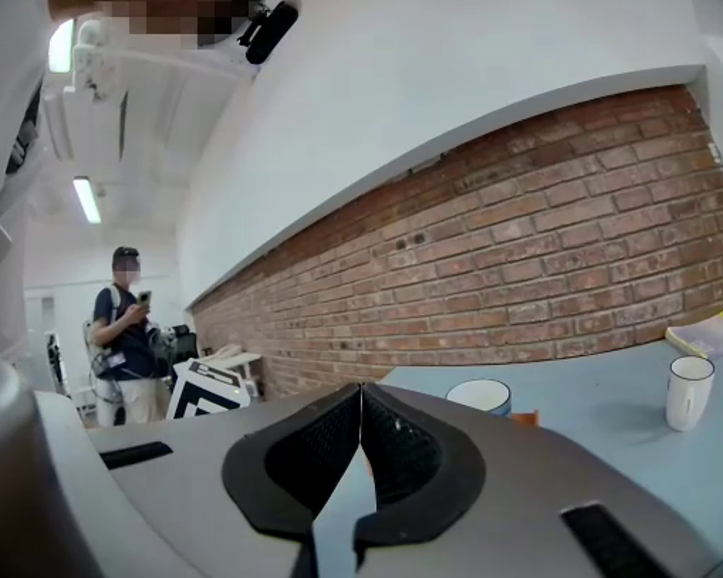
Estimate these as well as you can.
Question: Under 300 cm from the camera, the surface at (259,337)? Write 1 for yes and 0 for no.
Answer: 1

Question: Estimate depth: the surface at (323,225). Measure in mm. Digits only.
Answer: 955

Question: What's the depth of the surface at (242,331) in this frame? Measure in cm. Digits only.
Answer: 173.2

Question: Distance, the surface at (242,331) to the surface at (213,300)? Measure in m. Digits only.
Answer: 0.876

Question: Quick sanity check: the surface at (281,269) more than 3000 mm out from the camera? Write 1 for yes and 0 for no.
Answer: 0

